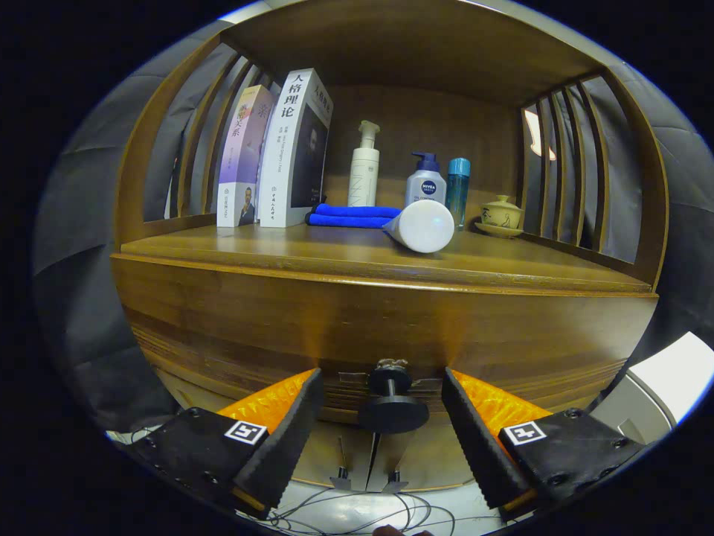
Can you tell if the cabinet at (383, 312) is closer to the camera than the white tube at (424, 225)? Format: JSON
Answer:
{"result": true}
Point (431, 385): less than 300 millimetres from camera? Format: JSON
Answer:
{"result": true}
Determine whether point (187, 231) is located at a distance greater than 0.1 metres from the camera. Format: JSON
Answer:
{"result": true}
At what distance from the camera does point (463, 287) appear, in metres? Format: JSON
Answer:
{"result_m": 0.119}
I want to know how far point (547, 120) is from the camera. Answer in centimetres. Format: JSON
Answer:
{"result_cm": 25.6}
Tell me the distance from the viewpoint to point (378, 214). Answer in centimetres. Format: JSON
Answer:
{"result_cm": 31.0}
